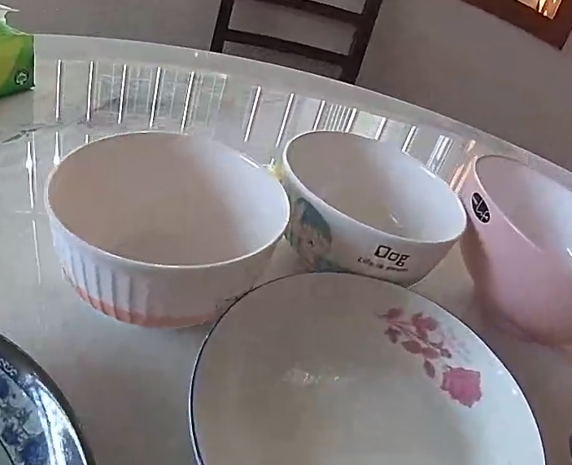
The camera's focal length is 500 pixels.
Can the camera see the white floral plate right now? yes
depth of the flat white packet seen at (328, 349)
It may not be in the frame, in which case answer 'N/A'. N/A
